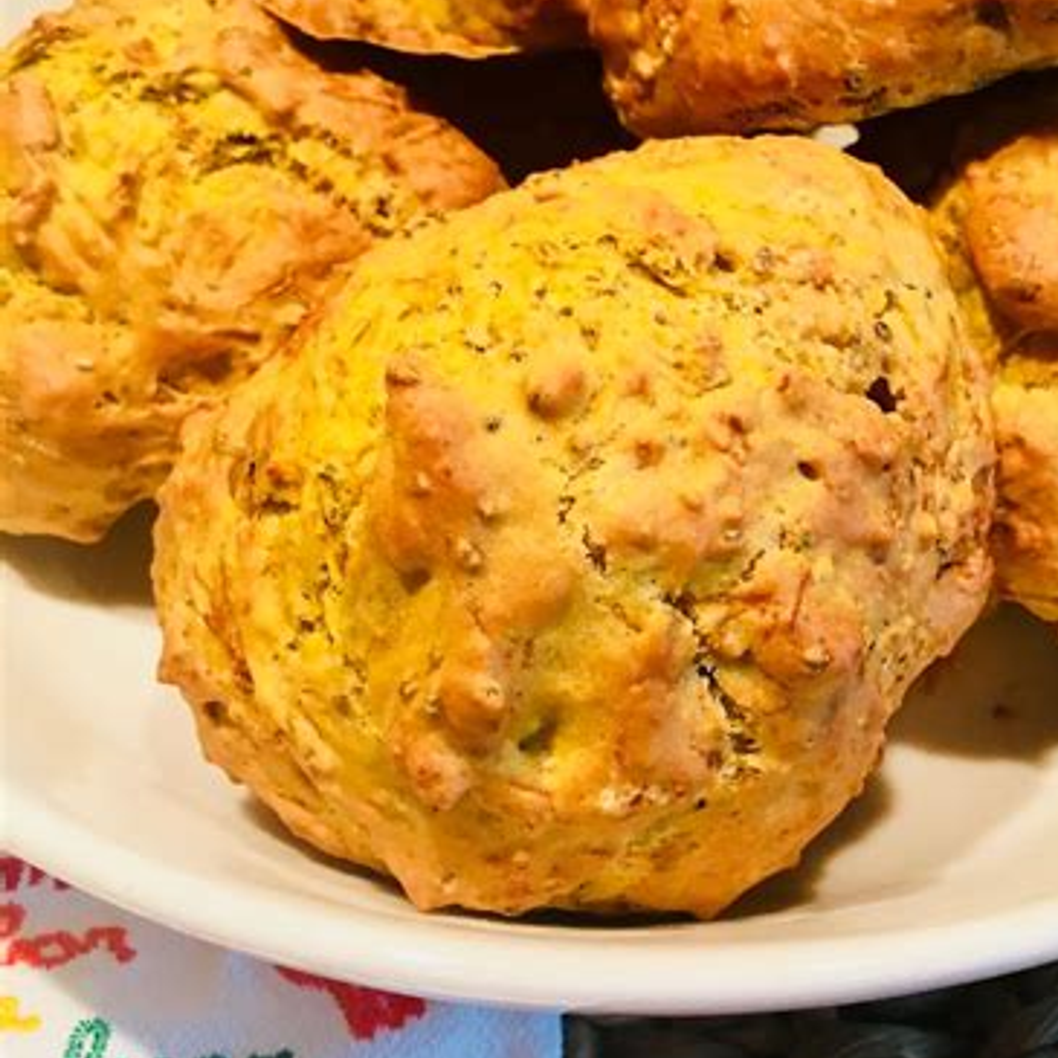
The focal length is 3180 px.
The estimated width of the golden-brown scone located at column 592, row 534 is 3.1 in.
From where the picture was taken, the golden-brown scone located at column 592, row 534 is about 11.3 in away.
